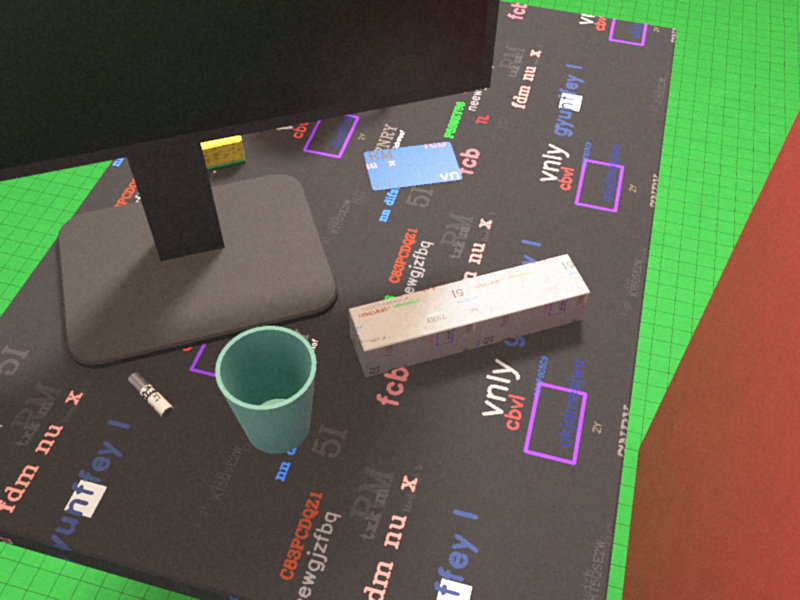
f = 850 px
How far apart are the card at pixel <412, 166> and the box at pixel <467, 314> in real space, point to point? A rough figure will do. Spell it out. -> twenty-one centimetres
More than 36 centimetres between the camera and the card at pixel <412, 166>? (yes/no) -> yes
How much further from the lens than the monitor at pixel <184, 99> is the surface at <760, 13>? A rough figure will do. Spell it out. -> one hundred ninety-nine centimetres
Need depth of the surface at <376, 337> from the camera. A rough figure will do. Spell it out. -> sixty-four centimetres
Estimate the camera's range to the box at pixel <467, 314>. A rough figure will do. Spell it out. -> sixty-five centimetres
